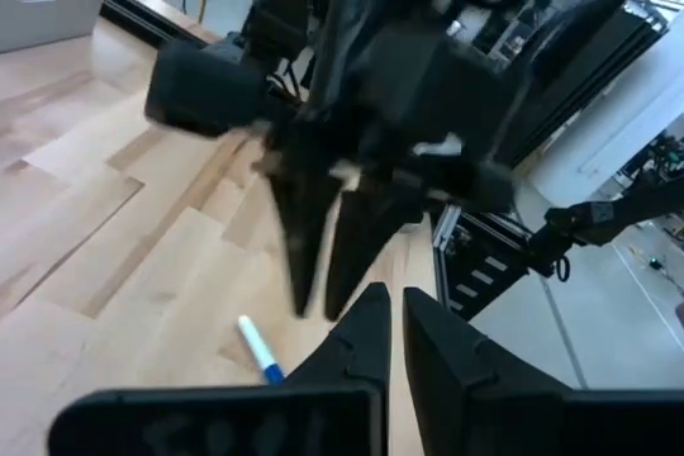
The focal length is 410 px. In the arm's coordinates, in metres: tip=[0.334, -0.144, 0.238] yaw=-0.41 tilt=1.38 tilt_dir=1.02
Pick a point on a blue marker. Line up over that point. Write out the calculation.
Blue marker: pixel (262, 355)
Spot straight below the gripper: below the picture
Error right in the picture ≈ 0.036 m
Error up in the picture ≈ 0.141 m
Picture right, in the arm's axes = (cos(yaw), sin(yaw)) = (cos(-0.41), sin(-0.41)) = (0.917, -0.399)
Picture up, in the arm's axes = (-sin(yaw), cos(yaw)) = (0.399, 0.917)
Move = error right × picture right + error up × picture up = 0.036 × (0.917, -0.399) + 0.141 × (0.399, 0.917) = (0.089, 0.115) m
Target = tip + move = (0.334, -0.144) + (0.089, 0.115) = (0.423, -0.029) m
Length of the move = √(0.089² + 0.115²) = 0.145 m
Lined up before moving (within 0.02 m)? 0.145 ≥ 0.02, so no
